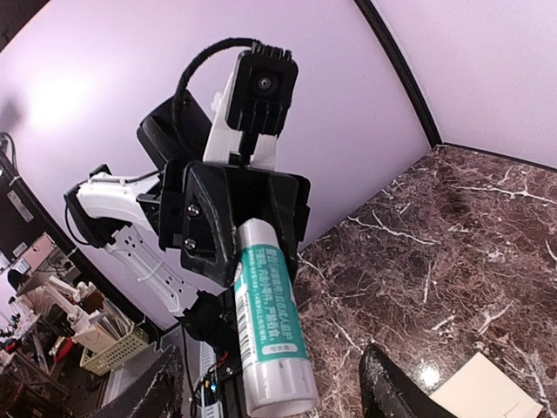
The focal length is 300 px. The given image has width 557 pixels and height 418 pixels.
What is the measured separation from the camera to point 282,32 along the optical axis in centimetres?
63.8

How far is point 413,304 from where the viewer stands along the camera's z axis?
426mm

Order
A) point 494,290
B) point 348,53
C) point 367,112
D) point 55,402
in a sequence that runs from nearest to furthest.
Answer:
1. point 494,290
2. point 348,53
3. point 367,112
4. point 55,402

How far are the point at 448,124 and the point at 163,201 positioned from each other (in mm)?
795

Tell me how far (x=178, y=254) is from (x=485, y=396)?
0.695 metres

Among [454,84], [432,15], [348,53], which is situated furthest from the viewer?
[348,53]

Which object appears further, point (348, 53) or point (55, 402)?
point (55, 402)

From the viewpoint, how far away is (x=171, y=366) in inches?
3.18

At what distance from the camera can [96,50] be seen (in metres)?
0.555

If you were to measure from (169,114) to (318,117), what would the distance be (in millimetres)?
541

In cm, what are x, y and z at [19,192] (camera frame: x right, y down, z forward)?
(-65.8, -4.4, 59.0)

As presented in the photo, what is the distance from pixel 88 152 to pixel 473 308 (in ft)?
2.744

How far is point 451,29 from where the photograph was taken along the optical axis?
0.473m

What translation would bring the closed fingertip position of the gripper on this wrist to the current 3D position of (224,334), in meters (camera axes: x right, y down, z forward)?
(-0.097, 0.209, 0.486)

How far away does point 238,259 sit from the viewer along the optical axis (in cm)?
12.2

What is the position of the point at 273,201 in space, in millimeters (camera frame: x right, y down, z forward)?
(2, -4, 162)

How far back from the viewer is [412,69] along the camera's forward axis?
2.283ft

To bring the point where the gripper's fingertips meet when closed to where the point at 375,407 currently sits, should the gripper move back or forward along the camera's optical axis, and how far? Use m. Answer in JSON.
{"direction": "back", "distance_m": 0.018}

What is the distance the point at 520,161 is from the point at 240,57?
64.9 centimetres

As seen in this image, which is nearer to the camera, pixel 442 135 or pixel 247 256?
pixel 247 256

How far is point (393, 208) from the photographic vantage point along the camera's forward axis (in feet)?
2.165

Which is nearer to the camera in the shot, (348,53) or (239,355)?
(239,355)

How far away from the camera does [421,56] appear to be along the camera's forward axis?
24.61 inches

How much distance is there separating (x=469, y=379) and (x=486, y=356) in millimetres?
37

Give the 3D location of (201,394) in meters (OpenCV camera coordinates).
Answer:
(-0.140, 0.377, 0.516)

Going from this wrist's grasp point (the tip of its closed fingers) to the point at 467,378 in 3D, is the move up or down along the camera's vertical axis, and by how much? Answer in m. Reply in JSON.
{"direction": "down", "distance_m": 0.159}

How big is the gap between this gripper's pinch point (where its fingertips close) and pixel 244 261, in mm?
42
